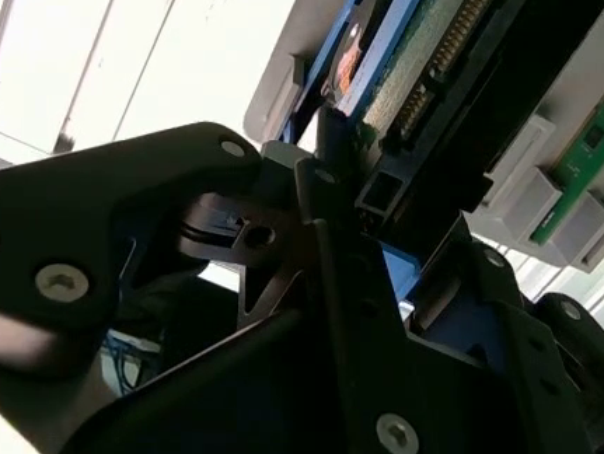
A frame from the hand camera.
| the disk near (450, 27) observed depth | 10cm. |
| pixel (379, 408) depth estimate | 7cm. |
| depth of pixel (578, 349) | 11cm. |
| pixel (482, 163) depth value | 11cm. |
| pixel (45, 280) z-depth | 7cm. |
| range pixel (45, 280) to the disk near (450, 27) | 8cm. |
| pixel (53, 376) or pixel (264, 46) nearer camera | Pixel (53, 376). |
